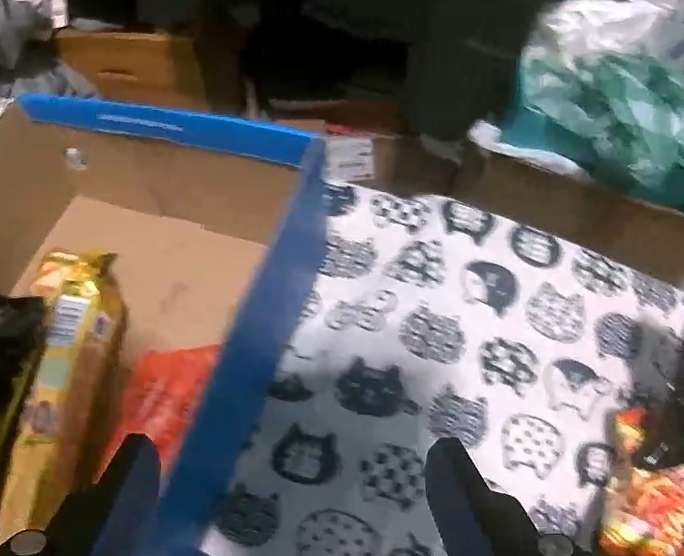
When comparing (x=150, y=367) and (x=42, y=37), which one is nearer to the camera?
(x=150, y=367)

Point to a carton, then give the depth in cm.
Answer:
(597, 219), 48.7 cm

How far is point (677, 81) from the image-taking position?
36.8cm

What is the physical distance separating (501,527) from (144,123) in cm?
26.8

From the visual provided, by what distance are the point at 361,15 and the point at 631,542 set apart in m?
0.551

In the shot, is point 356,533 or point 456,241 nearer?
point 356,533

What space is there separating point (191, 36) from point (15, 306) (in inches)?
23.62

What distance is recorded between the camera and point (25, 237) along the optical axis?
322mm

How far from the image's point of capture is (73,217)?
0.355 m

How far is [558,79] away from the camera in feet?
1.430

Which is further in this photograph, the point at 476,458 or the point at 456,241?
the point at 456,241

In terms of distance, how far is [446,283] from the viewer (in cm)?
30.7

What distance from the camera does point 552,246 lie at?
32.0cm

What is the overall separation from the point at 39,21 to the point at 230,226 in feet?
2.323

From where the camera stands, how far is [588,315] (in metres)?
0.307

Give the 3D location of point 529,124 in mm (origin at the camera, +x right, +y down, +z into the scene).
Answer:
(173, -142, 424)

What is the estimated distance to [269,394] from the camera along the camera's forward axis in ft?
0.924

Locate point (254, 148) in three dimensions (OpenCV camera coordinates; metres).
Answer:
(-0.045, -0.069, 0.256)
